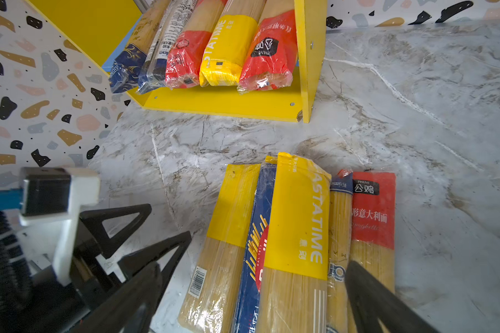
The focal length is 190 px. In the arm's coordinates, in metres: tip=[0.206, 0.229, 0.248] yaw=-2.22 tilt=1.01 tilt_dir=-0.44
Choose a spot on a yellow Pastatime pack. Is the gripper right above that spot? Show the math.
Yellow Pastatime pack: pixel (297, 240)
Spot straight below the gripper: (291, 272)
Error right in the image ≈ 0.010 m
Error up in the image ≈ 0.033 m
Image right, in the arm's axes = (cos(yaw), sin(yaw)) = (cos(-2.22), sin(-2.22)) = (-0.605, -0.797)
Image up, in the arm's axes = (-sin(yaw), cos(yaw)) = (0.797, -0.605)
Move = error right × image right + error up × image up = 0.010 × (-0.605, -0.797) + 0.033 × (0.797, -0.605) = (0.020, -0.028) m
Goal = tip + move = (0.206, 0.229) + (0.020, -0.028) = (0.226, 0.201) m
Distance to move = √(0.020² + (-0.028)²) = 0.034 m
Lined up (within 0.02 m)? 0.034 ≥ 0.02, so no
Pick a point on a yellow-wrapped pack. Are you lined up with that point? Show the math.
Yellow-wrapped pack: pixel (206, 313)
Spot straight below the gripper: (291, 272)
Error right in the image ≈ -0.140 m
Error up in the image ≈ -0.050 m
Image right, in the arm's axes = (cos(yaw), sin(yaw)) = (cos(-2.22), sin(-2.22)) = (-0.605, -0.797)
Image up, in the arm's axes = (-sin(yaw), cos(yaw)) = (0.797, -0.605)
Move = error right × image right + error up × image up = -0.140 × (-0.605, -0.797) + (-0.050) × (0.797, -0.605) = (0.045, 0.142) m
Goal = tip + move = (0.206, 0.229) + (0.045, 0.142) = (0.251, 0.371) m
Distance to move = √(0.045² + 0.142²) = 0.149 m
Lined up (within 0.02 m)? 0.149 ≥ 0.02, so no
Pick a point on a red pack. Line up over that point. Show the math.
Red pack: pixel (373, 199)
Spot straight below the gripper: (291, 272)
Error right in the image ≈ 0.121 m
Error up in the image ≈ 0.087 m
Image right, in the arm's axes = (cos(yaw), sin(yaw)) = (cos(-2.22), sin(-2.22)) = (-0.605, -0.797)
Image up, in the arm's axes = (-sin(yaw), cos(yaw)) = (0.797, -0.605)
Move = error right × image right + error up × image up = 0.121 × (-0.605, -0.797) + 0.087 × (0.797, -0.605) = (-0.004, -0.149) m
Goal = tip + move = (0.206, 0.229) + (-0.004, -0.149) = (0.202, 0.080) m
Distance to move = √((-0.004)² + (-0.149)²) = 0.149 m
Lined up before the move (within 0.02 m)? 0.149 ≥ 0.02, so no
